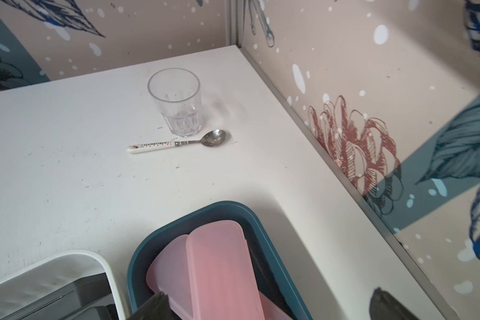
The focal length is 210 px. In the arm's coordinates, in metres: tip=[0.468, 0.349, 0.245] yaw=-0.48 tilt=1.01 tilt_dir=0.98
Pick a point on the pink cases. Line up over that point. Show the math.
Pink cases: at (223, 289)
Going straight down, the gripper lands at: (243, 311)
Offset right in the picture: about -0.027 m
Offset up in the picture: about 0.021 m
Picture right, in the arm's axes = (cos(yaw), sin(yaw)) = (cos(-0.48), sin(-0.48)) = (0.887, -0.462)
Picture up, in the arm's axes = (-sin(yaw), cos(yaw)) = (0.462, 0.887)
Move = offset right * picture right + offset up * picture up = -0.027 * (0.887, -0.462) + 0.021 * (0.462, 0.887) = (-0.014, 0.031) m
Goal = tip + move = (0.468, 0.349) + (-0.014, 0.031) = (0.454, 0.380) m
Length of the move = sqrt((-0.014)^2 + 0.031^2) = 0.034 m
Lined up already (within 0.02 m)? 0.034 >= 0.02, so no
